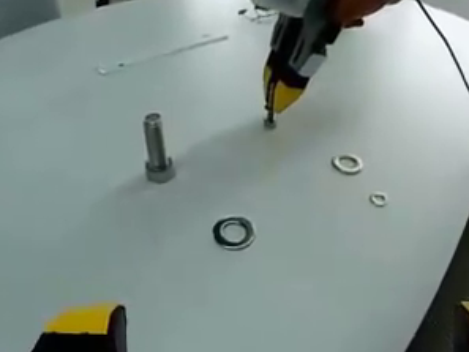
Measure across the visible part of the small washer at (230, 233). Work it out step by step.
Physical size ≈ 3.5 cm
Opposite edges: (213, 233), (255, 233)
Size in pixels = 255 − 213 = 42 px
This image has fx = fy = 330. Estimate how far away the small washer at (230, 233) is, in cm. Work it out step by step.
Depth = focal length × physical size ÷ size in pixels = 330 × 3.5 ÷ 42 = 27.5 cm
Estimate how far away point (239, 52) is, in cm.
62.7
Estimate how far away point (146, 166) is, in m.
0.334
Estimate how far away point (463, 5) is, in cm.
201.3
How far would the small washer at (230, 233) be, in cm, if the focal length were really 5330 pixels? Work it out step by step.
Depth = focal length × physical size ÷ size in pixels = 5330 × 3.5 ÷ 42 = 444.2 cm
